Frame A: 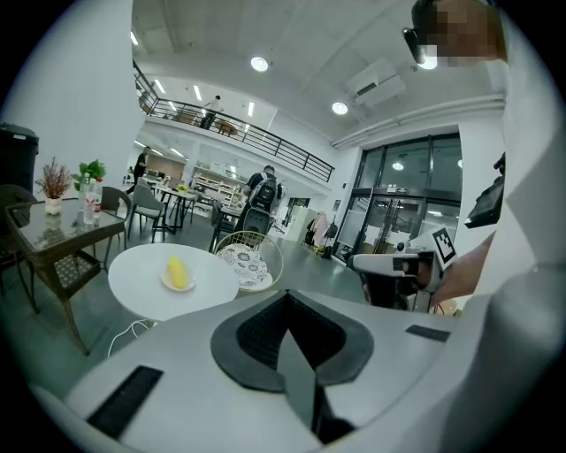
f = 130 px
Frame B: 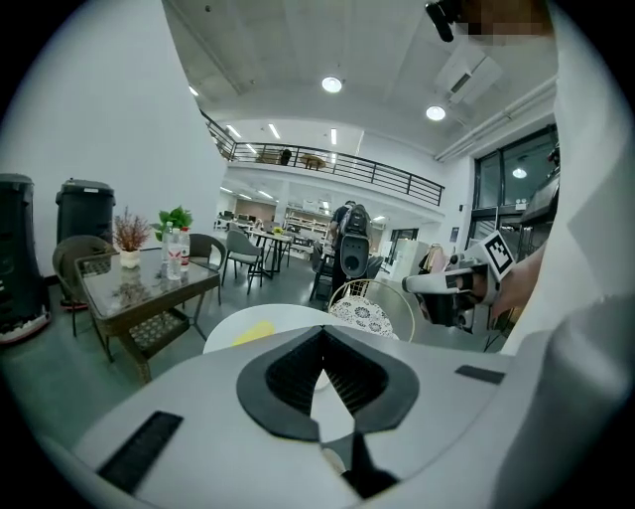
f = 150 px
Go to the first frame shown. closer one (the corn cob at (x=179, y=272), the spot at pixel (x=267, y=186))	The corn cob at (x=179, y=272)
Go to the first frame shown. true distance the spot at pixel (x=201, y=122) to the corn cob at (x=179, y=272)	5.6 m
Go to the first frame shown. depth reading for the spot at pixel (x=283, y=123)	4.6 m
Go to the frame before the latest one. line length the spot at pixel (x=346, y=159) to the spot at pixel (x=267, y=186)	5.0 m
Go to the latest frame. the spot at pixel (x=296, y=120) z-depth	4.5 m
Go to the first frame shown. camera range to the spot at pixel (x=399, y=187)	3.3 m
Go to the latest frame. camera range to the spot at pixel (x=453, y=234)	3.7 m
